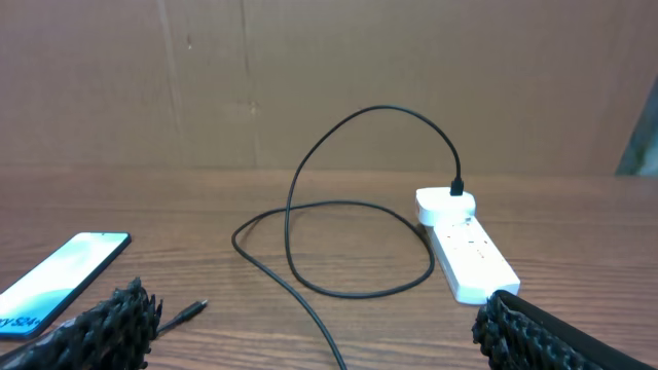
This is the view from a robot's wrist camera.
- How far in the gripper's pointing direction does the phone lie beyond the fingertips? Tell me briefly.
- Looks like 18.4 cm.
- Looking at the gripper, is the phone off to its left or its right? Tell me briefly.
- I'd say left.
